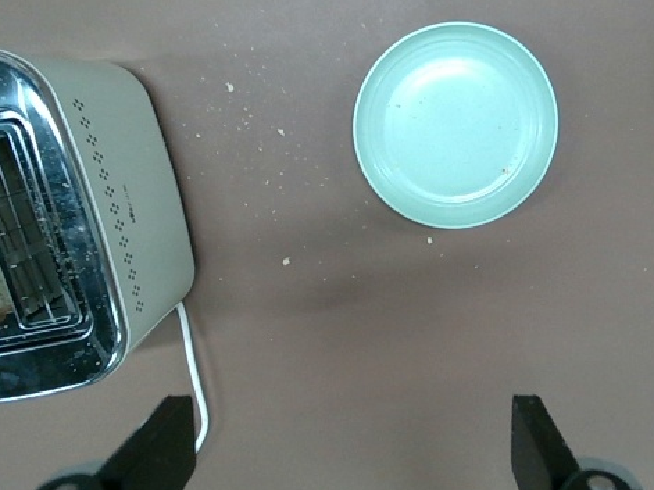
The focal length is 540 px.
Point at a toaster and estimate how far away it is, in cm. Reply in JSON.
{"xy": [56, 168], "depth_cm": 35.9}
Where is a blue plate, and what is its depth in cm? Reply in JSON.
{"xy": [457, 106], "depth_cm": 53.4}
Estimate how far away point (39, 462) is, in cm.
60.3
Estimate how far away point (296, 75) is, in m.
0.53
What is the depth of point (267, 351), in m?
0.58
